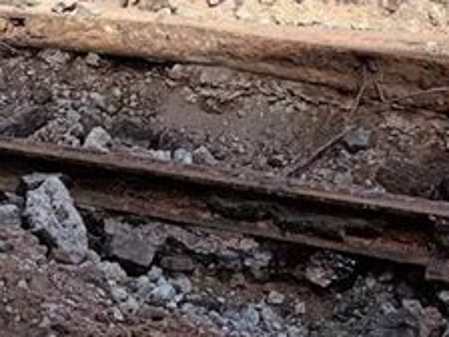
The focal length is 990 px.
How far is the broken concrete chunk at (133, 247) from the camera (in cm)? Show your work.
Edges: (104, 246), (162, 246)
Physical size ≈ 30.0 cm
Apparent size = 162 - 104 = 58 px
Distance from the camera = focal length × physical size / apparent size = 990 × 30.0 / 58 = 512.1 cm
